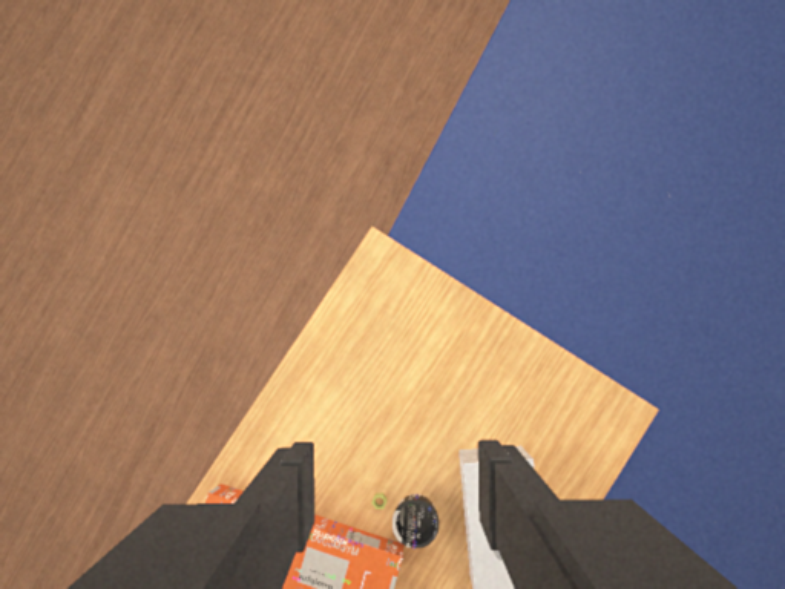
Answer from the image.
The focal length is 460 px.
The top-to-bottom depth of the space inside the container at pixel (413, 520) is 0.8 in.
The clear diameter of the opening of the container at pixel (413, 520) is 1.4 in.
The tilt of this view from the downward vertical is 7 deg.
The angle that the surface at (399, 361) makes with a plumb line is 90 deg.
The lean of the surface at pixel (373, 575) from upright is 90 deg.
